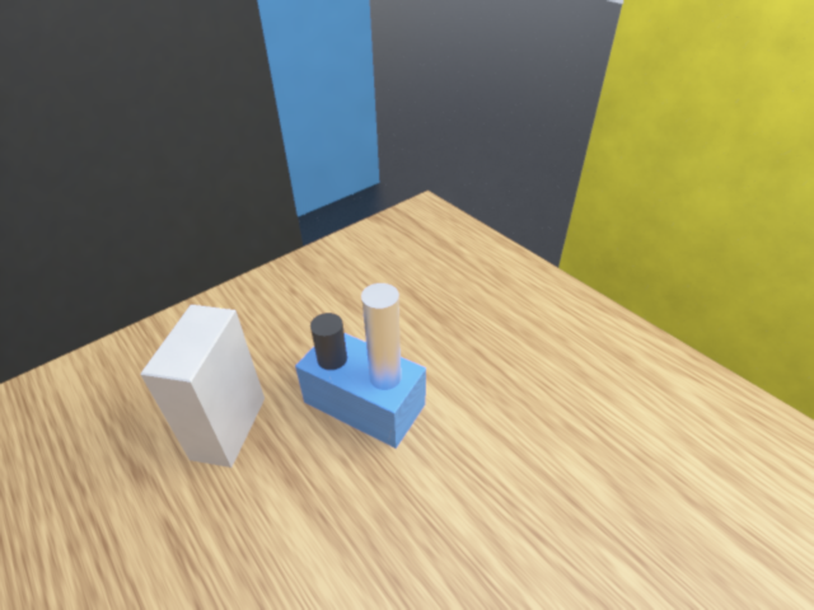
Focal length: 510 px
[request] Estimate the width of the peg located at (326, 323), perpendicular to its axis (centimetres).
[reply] About 1.9 centimetres.
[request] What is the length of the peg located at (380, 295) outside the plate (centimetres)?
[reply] About 6.4 centimetres.
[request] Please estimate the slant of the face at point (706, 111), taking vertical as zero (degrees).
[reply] About 0°.
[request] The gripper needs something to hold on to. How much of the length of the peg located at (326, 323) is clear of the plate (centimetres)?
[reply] About 3.0 centimetres.
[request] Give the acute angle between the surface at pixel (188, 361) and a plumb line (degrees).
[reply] About 90°.
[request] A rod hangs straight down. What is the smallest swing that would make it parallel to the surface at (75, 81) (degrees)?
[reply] About 0°.
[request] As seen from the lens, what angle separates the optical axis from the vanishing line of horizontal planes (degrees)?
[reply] About 43°.
